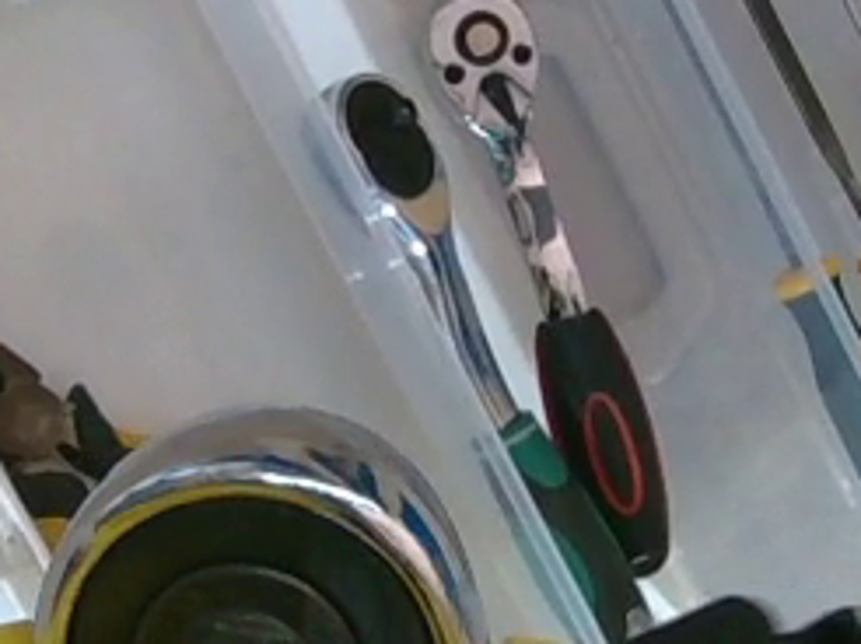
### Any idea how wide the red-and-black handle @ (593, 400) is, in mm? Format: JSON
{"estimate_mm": 23}

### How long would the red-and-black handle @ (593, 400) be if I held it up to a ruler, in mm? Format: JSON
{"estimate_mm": 65}

